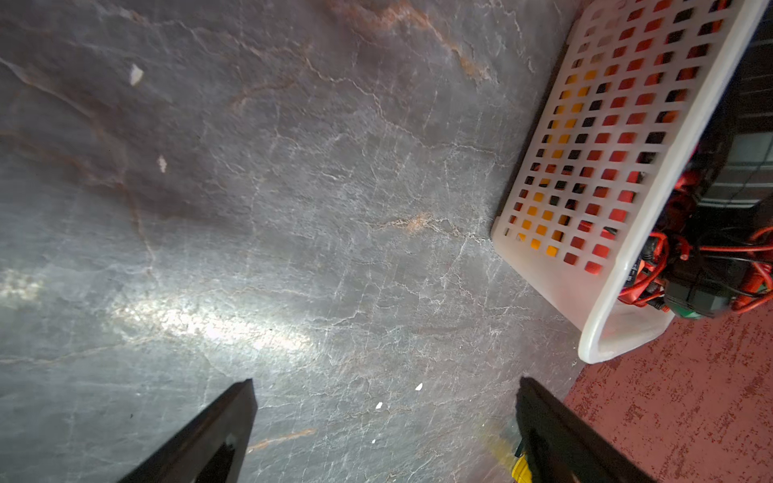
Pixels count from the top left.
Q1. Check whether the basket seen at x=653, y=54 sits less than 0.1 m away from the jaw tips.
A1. no

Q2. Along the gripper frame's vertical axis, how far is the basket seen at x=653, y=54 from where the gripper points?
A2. up by 0.107 m

